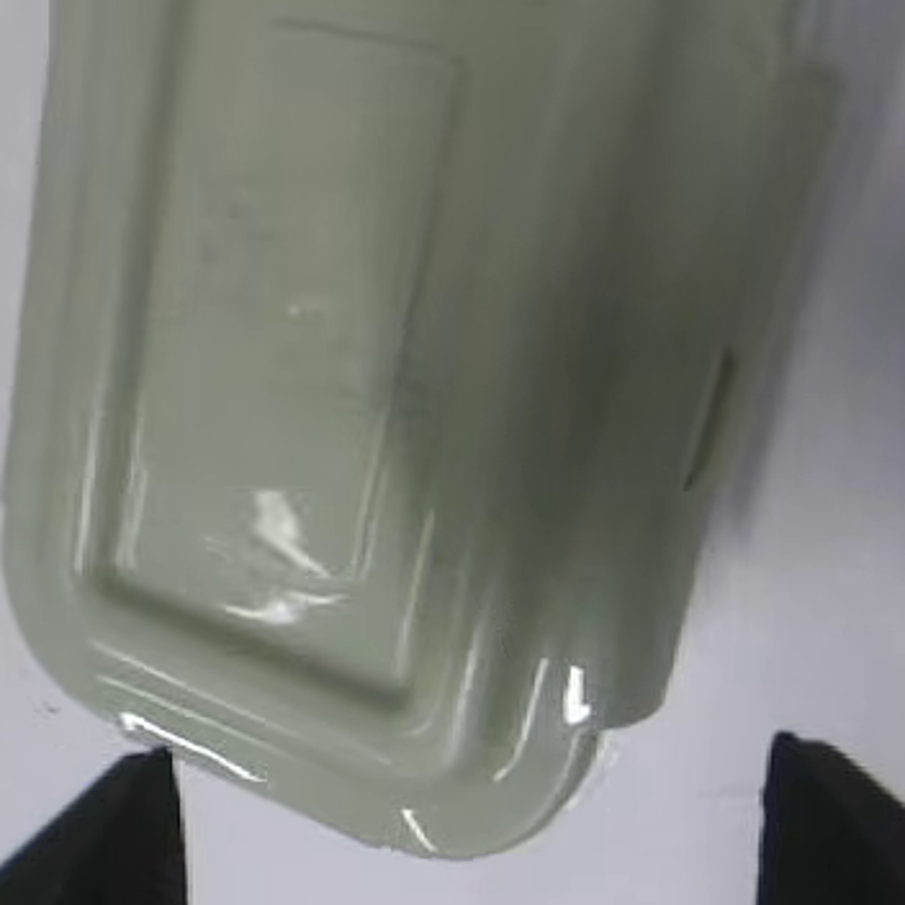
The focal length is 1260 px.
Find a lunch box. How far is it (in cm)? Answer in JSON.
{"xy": [399, 386], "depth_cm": 16.0}
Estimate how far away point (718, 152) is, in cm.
14.1
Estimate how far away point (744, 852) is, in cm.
21.7
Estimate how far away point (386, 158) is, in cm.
15.5
